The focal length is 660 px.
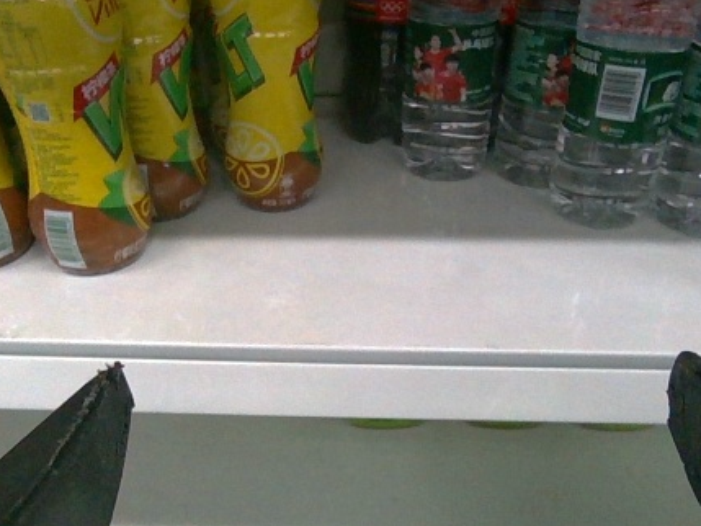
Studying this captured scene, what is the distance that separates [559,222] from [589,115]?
0.075m

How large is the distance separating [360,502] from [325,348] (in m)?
0.273

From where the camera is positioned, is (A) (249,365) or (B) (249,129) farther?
(B) (249,129)

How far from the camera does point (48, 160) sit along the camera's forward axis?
335mm

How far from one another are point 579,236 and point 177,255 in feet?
0.829

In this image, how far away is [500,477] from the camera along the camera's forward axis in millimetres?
573

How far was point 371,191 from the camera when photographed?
1.551 feet

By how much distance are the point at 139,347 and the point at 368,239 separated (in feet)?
0.520

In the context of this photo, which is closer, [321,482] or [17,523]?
[17,523]

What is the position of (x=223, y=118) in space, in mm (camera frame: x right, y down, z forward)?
(-85, -96, 431)

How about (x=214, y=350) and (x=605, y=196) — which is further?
(x=605, y=196)

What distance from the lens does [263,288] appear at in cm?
36.9

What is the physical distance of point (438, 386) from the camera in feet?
1.062

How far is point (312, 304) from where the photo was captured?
35.6 cm

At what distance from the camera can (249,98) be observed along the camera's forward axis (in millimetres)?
401

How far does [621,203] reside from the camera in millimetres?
419

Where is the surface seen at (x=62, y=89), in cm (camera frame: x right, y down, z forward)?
(-14.0, -8.5, 31.3)

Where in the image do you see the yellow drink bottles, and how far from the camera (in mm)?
[69, 71], 310 mm
